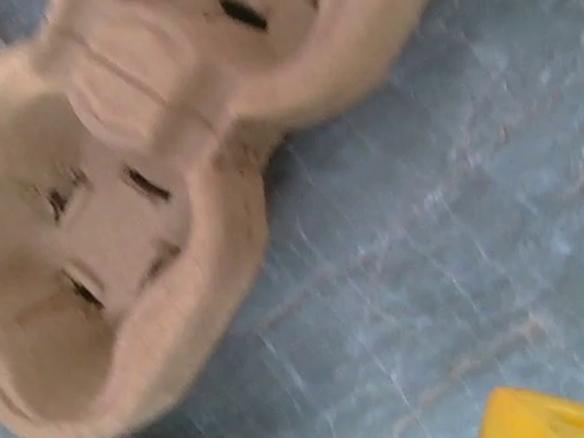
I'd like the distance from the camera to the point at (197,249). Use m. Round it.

0.15 m

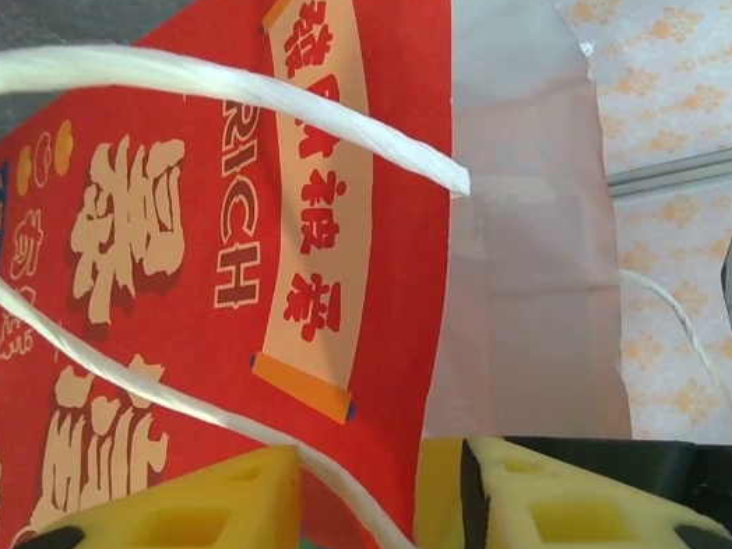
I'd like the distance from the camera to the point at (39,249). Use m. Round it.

0.21 m

